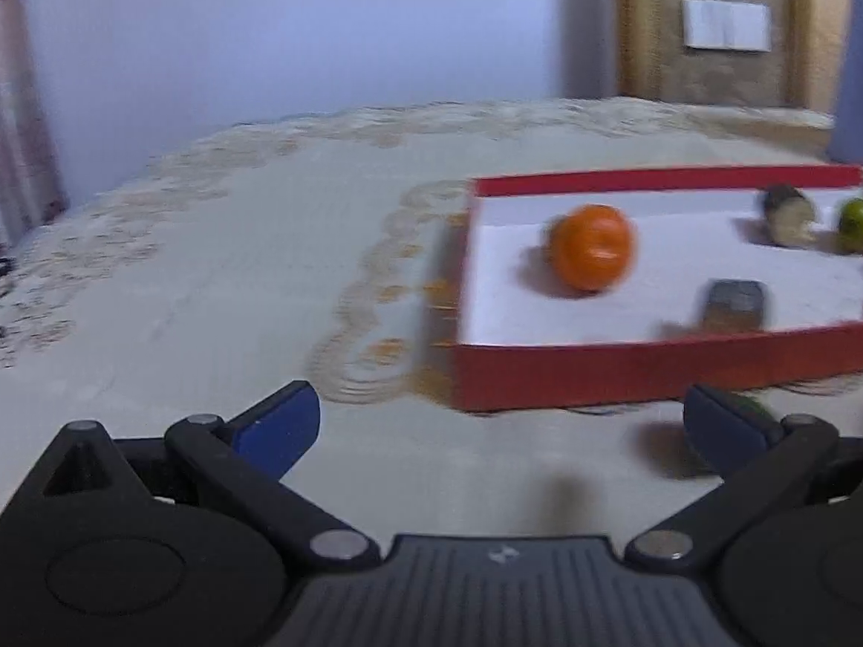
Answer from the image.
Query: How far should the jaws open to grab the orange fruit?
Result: 4.6 centimeters
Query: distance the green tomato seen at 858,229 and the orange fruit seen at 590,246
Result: 18.7 centimeters
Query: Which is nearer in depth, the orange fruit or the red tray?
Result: The red tray
